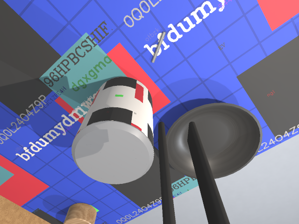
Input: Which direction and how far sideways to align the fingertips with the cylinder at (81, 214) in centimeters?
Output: 13.4 cm left
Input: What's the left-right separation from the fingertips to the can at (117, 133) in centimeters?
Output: 4.2 cm left
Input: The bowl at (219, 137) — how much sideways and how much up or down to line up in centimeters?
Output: 8.8 cm right and 11.7 cm down
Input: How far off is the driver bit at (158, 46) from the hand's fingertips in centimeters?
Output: 15.1 cm
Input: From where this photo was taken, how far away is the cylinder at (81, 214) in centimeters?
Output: 36.8 cm
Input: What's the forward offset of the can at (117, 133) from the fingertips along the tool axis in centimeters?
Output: 4.3 cm
